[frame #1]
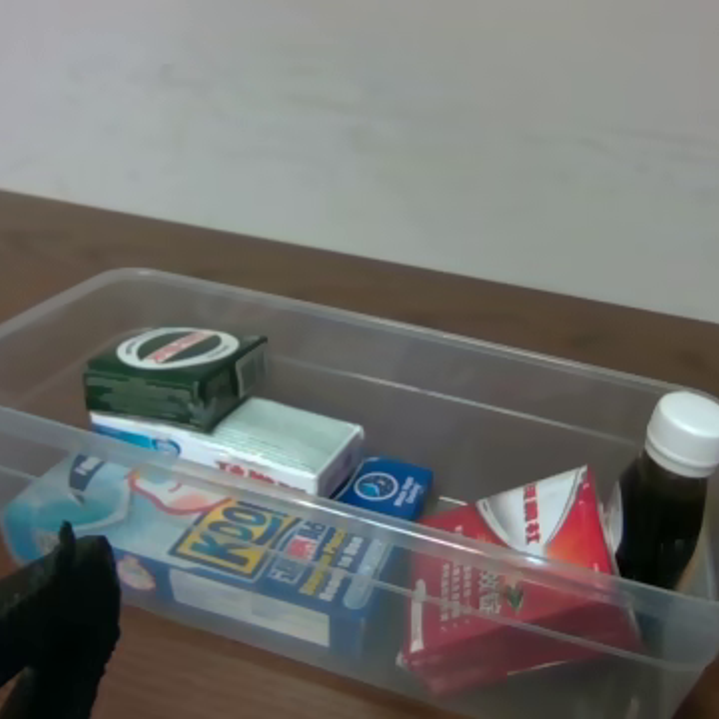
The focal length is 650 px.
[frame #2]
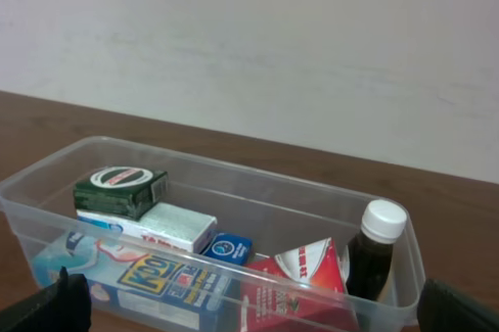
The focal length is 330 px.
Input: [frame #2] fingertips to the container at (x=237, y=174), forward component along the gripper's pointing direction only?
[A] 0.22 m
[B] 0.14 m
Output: [A]
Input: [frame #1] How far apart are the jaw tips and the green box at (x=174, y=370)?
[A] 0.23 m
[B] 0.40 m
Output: [A]
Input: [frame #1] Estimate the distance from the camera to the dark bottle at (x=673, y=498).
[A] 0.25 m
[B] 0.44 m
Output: [A]
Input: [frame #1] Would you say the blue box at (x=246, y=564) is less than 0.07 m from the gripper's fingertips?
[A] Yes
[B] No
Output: [B]
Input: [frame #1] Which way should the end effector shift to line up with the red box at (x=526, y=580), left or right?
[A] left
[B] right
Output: [B]
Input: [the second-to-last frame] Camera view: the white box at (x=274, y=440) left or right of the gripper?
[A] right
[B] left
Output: [B]
